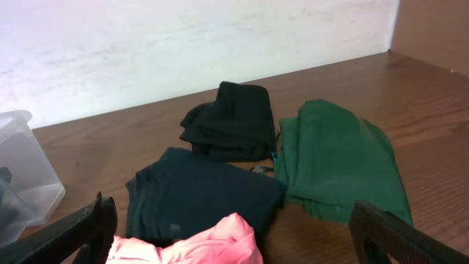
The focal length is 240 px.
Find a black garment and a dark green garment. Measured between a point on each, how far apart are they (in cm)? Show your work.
Black garment: at (229, 132), depth ≈ 34.4 cm
Dark green garment: at (335, 167), depth ≈ 26.2 cm
Gap across the image ≈ 12.5 cm
Depth gap = 34.4 − 26.2 = 8.2 cm
Distance = √(gap across the image² + depth gap²) = √(12.5² + 8.2²) = 14.9 cm
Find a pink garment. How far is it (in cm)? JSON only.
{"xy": [222, 245], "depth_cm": 20.6}
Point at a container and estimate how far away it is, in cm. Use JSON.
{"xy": [31, 187], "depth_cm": 31.7}
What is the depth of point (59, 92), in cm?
57.0
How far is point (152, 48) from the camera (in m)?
0.56
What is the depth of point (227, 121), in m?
0.37
